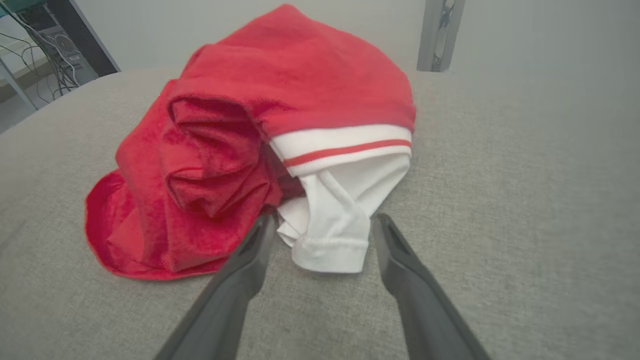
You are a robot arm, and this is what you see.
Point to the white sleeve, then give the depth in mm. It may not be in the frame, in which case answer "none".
340,209, 116 millimetres
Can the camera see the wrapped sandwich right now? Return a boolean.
False
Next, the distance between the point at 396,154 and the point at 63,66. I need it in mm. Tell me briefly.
About 1705 millimetres.
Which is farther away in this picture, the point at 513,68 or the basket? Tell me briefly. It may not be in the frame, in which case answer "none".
none
